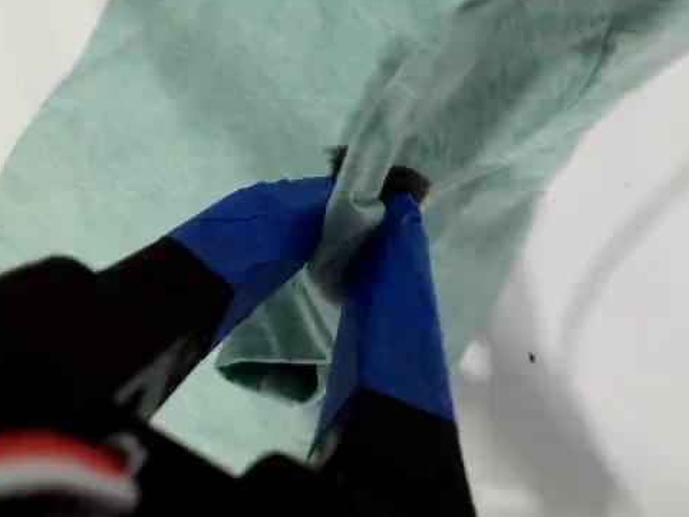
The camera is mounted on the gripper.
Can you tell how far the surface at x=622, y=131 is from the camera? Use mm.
217 mm.
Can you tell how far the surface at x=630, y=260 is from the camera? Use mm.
225 mm.
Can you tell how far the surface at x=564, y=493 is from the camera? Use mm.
256 mm.
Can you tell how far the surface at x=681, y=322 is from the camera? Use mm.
223 mm.
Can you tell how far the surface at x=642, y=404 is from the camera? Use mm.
234 mm.
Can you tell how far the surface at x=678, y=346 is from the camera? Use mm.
225 mm.
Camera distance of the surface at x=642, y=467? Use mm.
240 mm.
